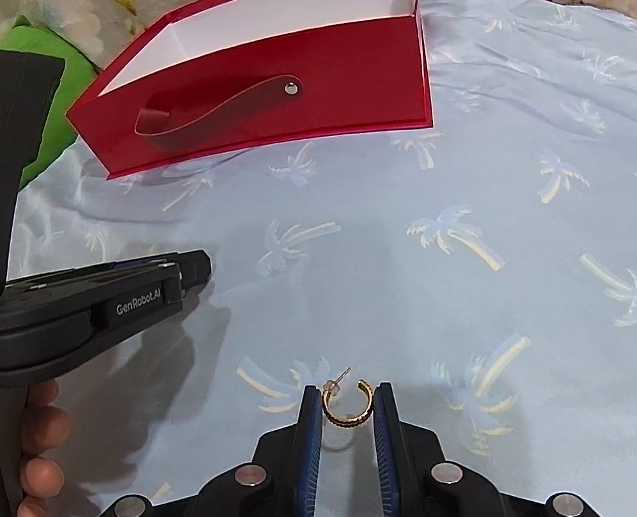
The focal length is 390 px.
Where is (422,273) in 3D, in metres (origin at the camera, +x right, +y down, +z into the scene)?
(0.051, 0.007, 0.191)

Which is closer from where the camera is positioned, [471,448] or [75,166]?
[471,448]

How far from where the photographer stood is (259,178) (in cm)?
28.6

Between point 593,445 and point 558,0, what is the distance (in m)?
0.543

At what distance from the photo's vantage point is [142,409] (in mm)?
173

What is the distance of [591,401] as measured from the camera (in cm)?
12.4

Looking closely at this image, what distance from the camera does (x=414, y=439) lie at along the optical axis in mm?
82

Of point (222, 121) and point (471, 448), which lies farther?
point (222, 121)

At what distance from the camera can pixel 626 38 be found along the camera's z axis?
295mm

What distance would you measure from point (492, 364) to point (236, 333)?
12.1 cm

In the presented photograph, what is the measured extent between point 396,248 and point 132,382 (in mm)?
158

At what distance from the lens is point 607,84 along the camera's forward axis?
283mm

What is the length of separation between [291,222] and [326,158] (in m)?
0.069

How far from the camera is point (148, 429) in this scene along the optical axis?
0.543 feet

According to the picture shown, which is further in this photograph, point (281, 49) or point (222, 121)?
point (222, 121)

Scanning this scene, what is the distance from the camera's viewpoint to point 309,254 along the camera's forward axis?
0.219 metres

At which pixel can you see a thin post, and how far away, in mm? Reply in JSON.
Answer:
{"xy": [343, 376], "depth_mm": 163}

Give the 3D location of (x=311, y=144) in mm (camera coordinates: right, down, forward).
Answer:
(-7, -89, 303)
